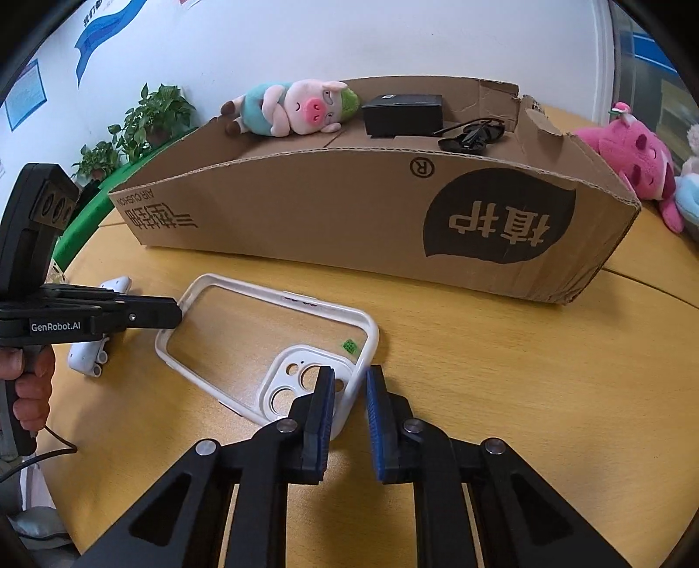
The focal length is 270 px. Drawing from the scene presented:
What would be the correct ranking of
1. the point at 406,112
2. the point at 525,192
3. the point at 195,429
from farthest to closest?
the point at 406,112 > the point at 195,429 > the point at 525,192

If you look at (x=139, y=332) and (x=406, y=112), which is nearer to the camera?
(x=139, y=332)

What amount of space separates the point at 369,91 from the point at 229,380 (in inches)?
17.04

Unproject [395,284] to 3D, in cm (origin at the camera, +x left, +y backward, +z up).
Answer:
(-2.7, -16.4, 1.2)

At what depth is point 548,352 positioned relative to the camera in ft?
0.392

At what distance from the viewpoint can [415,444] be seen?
0.236 feet

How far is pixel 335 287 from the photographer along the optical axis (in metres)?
0.170

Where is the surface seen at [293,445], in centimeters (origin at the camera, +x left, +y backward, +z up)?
(1.8, -7.3, -4.3)

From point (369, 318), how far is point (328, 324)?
2.5 cm

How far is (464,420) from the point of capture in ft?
0.364

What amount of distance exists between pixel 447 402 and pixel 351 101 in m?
0.405

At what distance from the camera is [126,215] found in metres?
0.209

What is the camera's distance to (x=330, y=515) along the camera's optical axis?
0.310ft

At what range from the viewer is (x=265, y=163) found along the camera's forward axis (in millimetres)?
115

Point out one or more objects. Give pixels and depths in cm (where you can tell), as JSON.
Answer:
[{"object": "pig plush", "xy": [297, 109], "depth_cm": 30.1}, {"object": "pink plush", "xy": [629, 161]}, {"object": "black box", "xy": [402, 114], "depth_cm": 26.6}, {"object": "open cardboard box", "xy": [305, 196], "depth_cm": 12.8}]

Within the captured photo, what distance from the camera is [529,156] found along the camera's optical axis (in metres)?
0.226

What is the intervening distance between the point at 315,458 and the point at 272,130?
0.427 meters

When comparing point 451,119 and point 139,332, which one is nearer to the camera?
point 139,332
